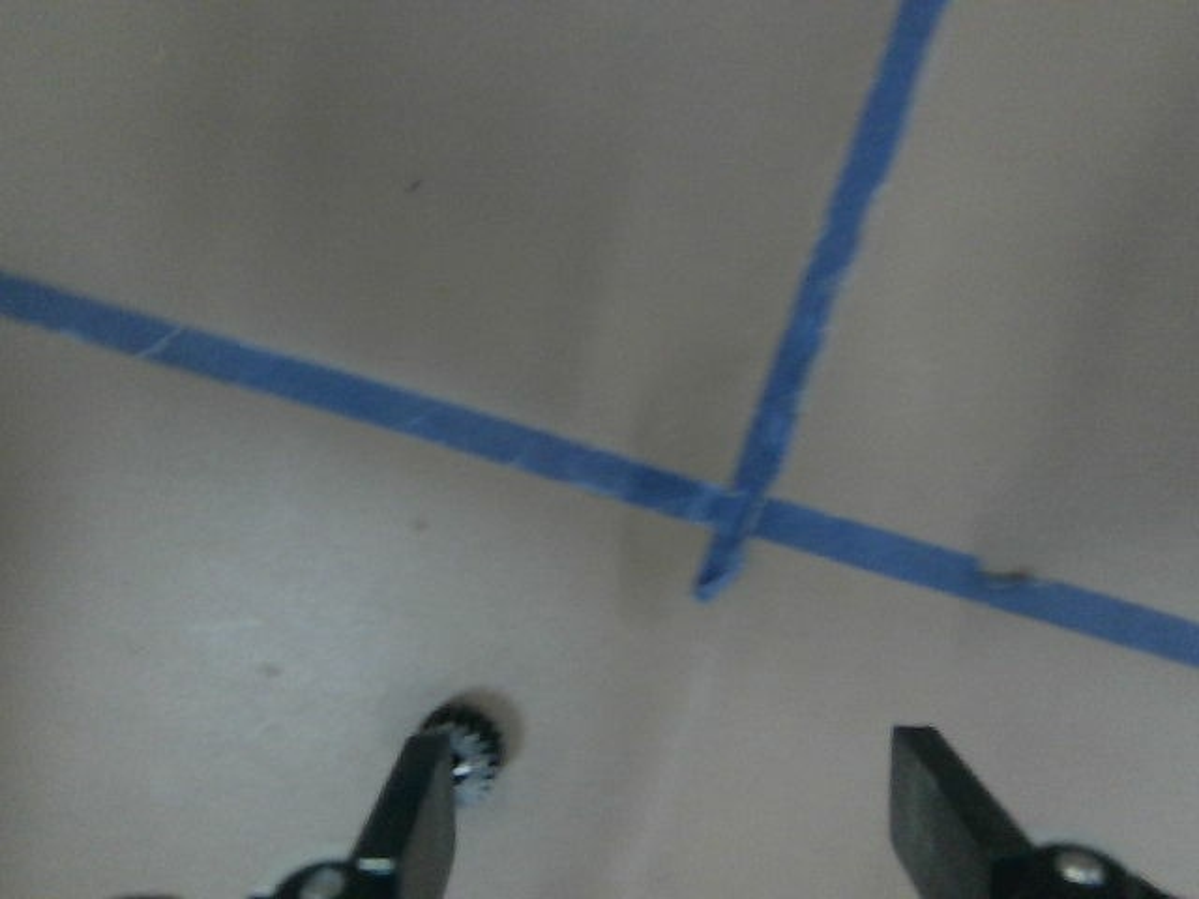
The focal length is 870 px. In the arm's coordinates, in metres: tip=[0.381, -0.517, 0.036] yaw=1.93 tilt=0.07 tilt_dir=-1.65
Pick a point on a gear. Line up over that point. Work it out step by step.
Gear: pixel (469, 744)
Spot straight below the gripper: (665, 677)
Offset right in the image ~ -0.046 m
Offset up in the image ~ -0.015 m
Image right, in the arm's axes = (cos(yaw), sin(yaw)) = (cos(1.93), sin(1.93)) = (-0.352, 0.936)
Image up, in the arm's axes = (-sin(yaw), cos(yaw)) = (-0.936, -0.352)
Move = offset right * image right + offset up * image up = -0.046 * (-0.352, 0.936) + (-0.015) * (-0.936, -0.352) = (0.030, -0.038) m
New position = tip + move = (0.381, -0.517) + (0.030, -0.038) = (0.411, -0.555) m
Length of the move = sqrt(0.030**2 + (-0.038)**2) = 0.048 m
Already lined up (within 0.02 m)? 0.048 >= 0.02, so no
